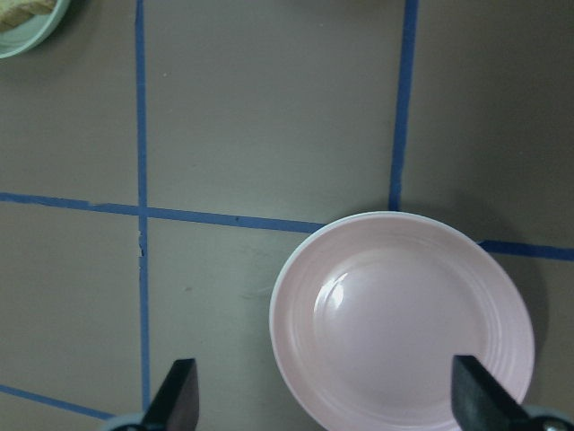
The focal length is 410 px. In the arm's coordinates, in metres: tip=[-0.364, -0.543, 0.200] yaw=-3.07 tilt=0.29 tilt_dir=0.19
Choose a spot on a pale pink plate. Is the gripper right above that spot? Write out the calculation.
Pale pink plate: at (383, 295)
Where the gripper would land: (370, 253)
Offset right in the picture ≈ 0.011 m
Offset up in the picture ≈ -0.037 m
Picture right, in the arm's axes = (cos(yaw), sin(yaw)) = (cos(-3.07), sin(-3.07)) = (-0.997, -0.072)
Picture up, in the arm's axes = (-sin(yaw), cos(yaw)) = (0.072, -0.997)
Move = offset right × picture right + offset up × picture up = 0.011 × (-0.997, -0.072) + (-0.037) × (0.072, -0.997) = (-0.014, 0.036) m
Target = tip + move = (-0.364, -0.543) + (-0.014, 0.036) = (-0.378, -0.507) m
Distance to move = √((-0.014)² + 0.036²) = 0.039 m
Lined up (within 0.02 m)? 0.039 ≥ 0.02, so no
